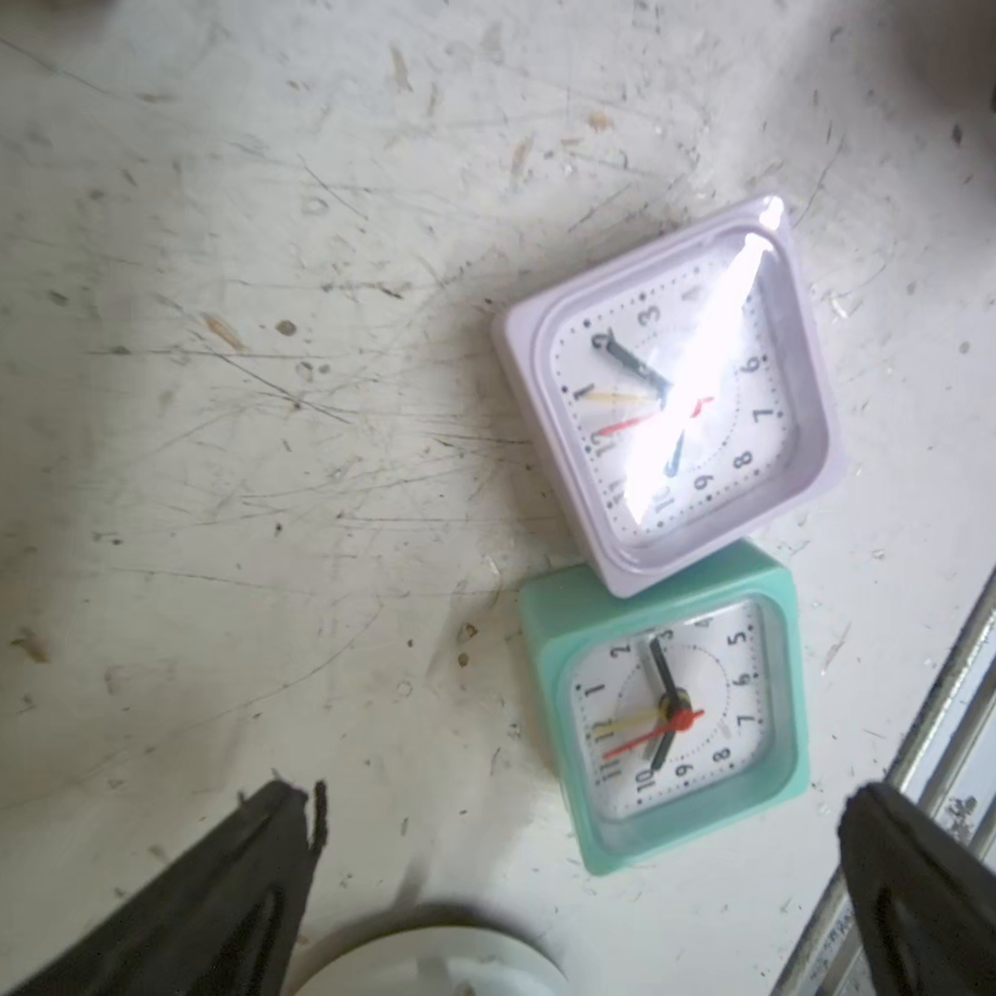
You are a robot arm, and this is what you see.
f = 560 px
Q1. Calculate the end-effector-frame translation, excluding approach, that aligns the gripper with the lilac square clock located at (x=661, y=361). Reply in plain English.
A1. I'd say 17 millimeters to the right and 59 millimeters up.

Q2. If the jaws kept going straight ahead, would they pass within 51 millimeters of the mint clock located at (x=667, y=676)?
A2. Yes

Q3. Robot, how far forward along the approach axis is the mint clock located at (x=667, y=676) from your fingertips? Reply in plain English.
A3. Estimated 36 millimeters.

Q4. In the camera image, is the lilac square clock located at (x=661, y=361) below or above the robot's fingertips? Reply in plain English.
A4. The lilac square clock located at (x=661, y=361) appears above the robot's fingertips in the camera image.

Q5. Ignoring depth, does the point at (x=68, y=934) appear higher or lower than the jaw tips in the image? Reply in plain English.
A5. In the image, the point at (x=68, y=934) appears lower than the jaw tips.

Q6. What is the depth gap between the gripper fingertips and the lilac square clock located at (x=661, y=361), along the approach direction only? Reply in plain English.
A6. 53 millimeters or so.

